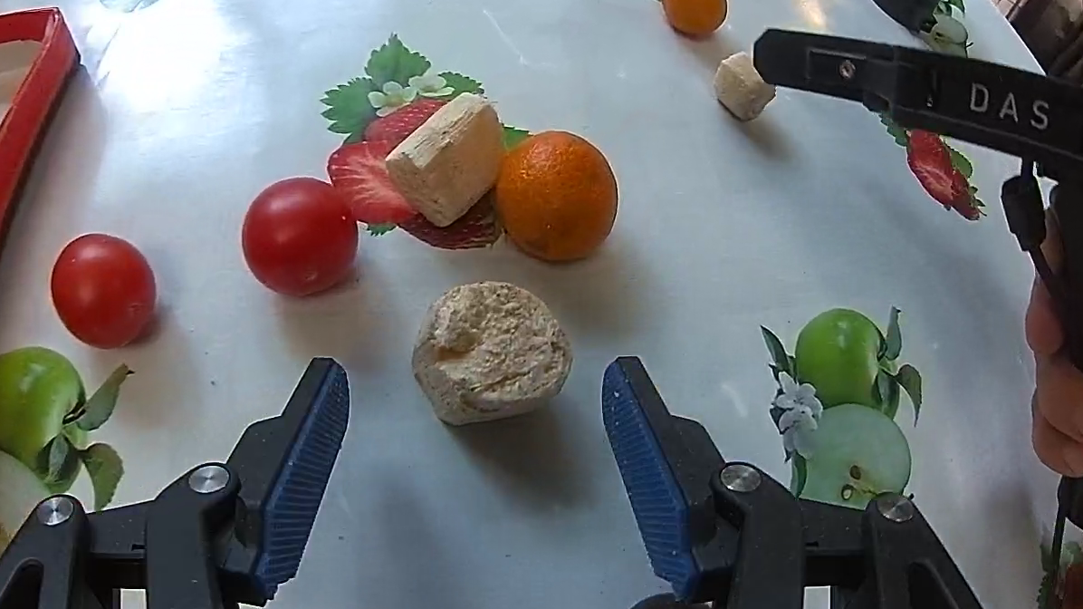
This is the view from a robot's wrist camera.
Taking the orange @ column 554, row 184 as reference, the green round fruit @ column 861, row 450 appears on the right side in the photo.
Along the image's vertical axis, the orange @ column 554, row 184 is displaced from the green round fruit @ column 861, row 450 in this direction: up.
